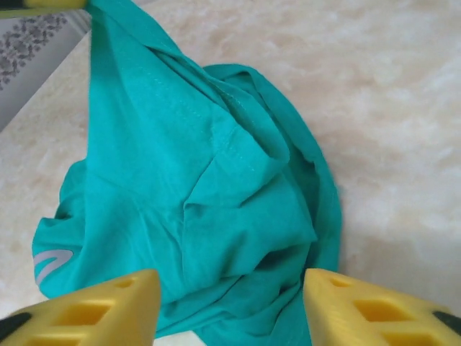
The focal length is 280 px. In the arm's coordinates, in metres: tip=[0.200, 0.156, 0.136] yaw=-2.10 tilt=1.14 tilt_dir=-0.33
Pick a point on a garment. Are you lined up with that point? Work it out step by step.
Garment: pixel (202, 184)
Spot straight below the gripper: (303, 331)
Gap right in the image ~ -0.028 m
Gap up in the image ~ 0.065 m
Image right, in the arm's axes = (cos(yaw), sin(yaw)) = (cos(-2.10), sin(-2.10)) = (-0.505, -0.863)
Image up, in the arm's axes = (-sin(yaw), cos(yaw)) = (0.863, -0.505)
Move = gap right * image right + gap up * image up = -0.028 * (-0.505, -0.863) + 0.065 * (0.863, -0.505) = (0.070, -0.009) m
New position = tip + move = (0.200, 0.156) + (0.070, -0.009) = (0.270, 0.147) m
Length of the move = sqrt(0.070**2 + (-0.009)**2) = 0.071 m
Lined up (within 0.02 m)? 0.071 >= 0.02, so no
